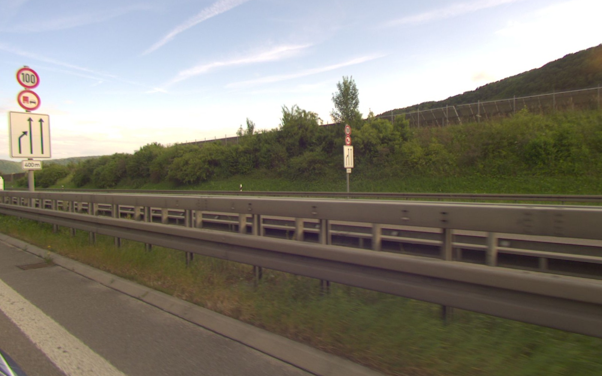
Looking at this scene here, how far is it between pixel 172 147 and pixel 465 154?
4331cm

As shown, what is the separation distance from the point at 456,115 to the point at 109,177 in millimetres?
52346

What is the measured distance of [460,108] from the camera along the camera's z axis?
32.4 m

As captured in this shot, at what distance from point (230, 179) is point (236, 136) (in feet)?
30.1

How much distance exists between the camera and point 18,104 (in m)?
13.2

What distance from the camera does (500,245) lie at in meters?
3.81

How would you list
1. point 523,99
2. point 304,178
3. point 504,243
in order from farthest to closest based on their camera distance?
1. point 304,178
2. point 523,99
3. point 504,243

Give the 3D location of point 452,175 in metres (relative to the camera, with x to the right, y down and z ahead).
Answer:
(10.51, -0.85, 25.80)

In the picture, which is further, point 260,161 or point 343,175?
point 260,161

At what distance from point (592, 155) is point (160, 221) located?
23.8m

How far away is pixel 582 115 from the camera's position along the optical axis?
24.8 m

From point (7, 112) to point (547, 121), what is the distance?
91.6 feet

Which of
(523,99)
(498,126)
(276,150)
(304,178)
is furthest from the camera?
(276,150)

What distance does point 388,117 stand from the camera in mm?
36785

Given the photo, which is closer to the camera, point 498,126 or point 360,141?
point 498,126

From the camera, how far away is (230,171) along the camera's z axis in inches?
1641

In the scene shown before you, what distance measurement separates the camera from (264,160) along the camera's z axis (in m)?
38.4

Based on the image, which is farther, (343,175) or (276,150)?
(276,150)

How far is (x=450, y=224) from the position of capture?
9.51ft

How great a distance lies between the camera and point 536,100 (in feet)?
94.0

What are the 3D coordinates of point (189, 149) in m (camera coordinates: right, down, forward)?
(-15.18, -5.17, 51.06)

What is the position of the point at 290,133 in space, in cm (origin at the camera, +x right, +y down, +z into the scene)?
(-109, -557, 3886)

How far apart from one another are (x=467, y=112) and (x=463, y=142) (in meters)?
5.70
